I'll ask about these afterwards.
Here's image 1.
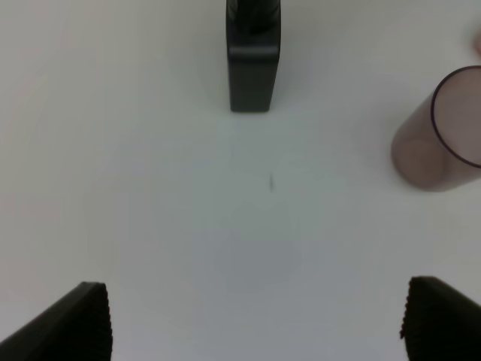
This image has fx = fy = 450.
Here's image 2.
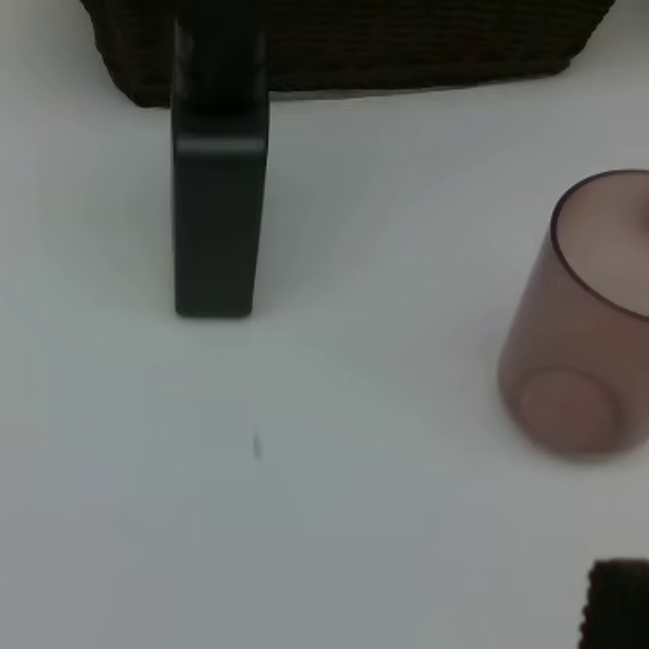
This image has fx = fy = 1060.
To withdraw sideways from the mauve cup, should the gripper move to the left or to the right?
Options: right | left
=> left
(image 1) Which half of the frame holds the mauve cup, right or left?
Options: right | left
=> right
